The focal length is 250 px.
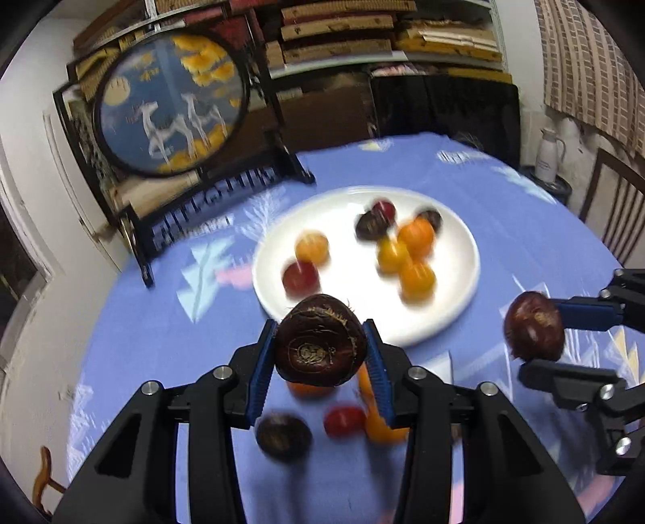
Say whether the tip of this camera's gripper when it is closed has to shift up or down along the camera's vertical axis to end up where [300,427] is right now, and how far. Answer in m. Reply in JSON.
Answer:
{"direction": "down", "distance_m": 0.082}

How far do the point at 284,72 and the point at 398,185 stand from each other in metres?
0.94

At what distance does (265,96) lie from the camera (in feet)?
1.35

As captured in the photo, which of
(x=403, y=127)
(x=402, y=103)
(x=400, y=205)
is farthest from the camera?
(x=403, y=127)

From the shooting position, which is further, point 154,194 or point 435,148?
point 154,194

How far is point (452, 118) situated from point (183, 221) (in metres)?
1.27

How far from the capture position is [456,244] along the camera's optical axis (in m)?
0.26

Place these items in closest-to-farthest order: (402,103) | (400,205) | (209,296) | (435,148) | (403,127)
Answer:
(209,296), (400,205), (435,148), (402,103), (403,127)

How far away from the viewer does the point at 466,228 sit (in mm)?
251

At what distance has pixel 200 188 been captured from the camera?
42.1 cm

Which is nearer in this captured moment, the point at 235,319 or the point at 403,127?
the point at 235,319

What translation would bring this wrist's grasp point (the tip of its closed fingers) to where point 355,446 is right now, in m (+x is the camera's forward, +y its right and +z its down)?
(0.021, 0.028, 0.104)

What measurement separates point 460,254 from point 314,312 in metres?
0.22

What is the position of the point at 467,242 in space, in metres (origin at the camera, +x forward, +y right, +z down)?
(0.242, 0.167, -0.026)

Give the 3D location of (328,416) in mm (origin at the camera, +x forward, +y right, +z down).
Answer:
(156, 7, 110)

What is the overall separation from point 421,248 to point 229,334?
23.2 centimetres

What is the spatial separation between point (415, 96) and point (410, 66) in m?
0.24

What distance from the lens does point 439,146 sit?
0.52 m

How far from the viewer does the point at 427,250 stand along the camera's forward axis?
0.26m

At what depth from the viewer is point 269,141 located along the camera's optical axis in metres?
0.47

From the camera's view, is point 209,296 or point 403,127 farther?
point 403,127

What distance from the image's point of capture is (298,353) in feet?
0.33

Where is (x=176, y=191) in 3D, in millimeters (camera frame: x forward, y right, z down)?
(1085, -731, -376)

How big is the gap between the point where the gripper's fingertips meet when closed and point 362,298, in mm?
127

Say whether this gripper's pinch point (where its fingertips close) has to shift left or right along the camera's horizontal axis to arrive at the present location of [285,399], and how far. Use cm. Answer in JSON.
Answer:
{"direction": "left", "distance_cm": 2.9}

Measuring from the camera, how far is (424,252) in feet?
0.84

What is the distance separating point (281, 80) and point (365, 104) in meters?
0.43
